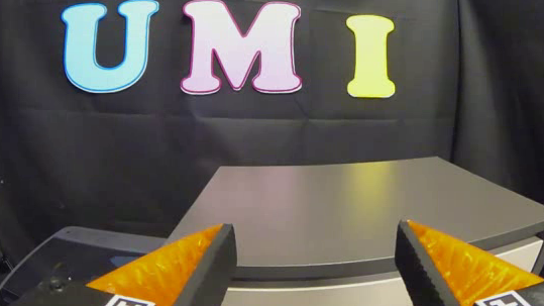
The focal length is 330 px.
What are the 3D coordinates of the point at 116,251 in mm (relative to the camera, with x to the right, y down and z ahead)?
(-286, 217, 537)

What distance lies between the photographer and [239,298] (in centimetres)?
28.6

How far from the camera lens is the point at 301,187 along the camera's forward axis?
0.446 metres

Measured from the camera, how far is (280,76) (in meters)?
0.927

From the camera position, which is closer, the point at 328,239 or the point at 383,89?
the point at 328,239

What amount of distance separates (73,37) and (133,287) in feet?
3.339

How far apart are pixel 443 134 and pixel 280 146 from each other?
1.725 ft

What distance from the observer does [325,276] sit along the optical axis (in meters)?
0.276

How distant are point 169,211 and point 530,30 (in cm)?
120.0

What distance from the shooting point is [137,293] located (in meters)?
0.097

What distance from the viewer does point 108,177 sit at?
907 millimetres

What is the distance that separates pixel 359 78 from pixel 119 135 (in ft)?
2.434

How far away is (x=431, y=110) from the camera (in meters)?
0.950

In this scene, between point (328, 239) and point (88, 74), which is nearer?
point (328, 239)

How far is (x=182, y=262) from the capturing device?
12.3 cm

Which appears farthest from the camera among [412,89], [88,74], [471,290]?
[412,89]

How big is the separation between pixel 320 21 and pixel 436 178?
2.268ft

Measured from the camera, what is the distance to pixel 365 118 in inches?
38.09

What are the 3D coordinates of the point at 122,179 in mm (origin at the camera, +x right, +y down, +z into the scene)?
(-443, 104, 914)

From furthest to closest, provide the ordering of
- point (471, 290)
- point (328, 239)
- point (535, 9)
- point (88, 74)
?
point (88, 74)
point (535, 9)
point (328, 239)
point (471, 290)

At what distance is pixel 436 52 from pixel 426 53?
3.6 centimetres

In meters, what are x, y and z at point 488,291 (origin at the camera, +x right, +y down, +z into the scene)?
(0.067, 0.056, 0.082)

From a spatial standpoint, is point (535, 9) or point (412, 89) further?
point (412, 89)
